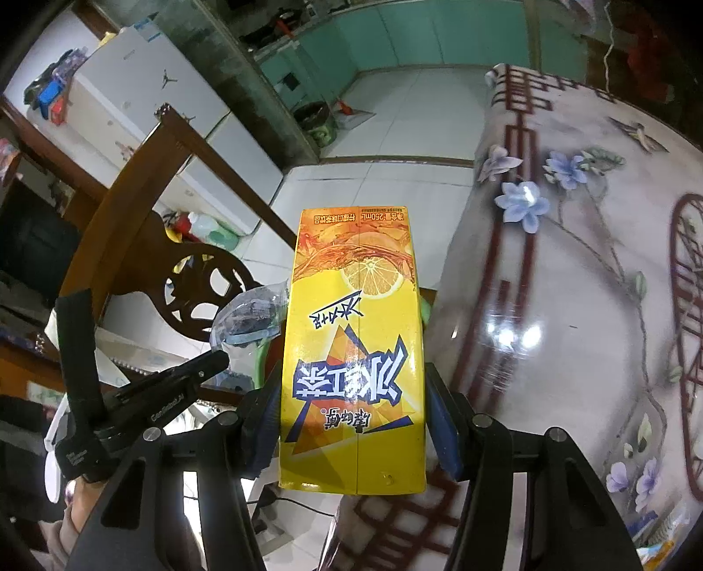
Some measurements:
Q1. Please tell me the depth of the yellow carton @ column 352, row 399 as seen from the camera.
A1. Looking through the camera, the yellow carton @ column 352, row 399 is about 9.5 centimetres away.

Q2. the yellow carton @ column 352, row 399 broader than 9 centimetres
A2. no

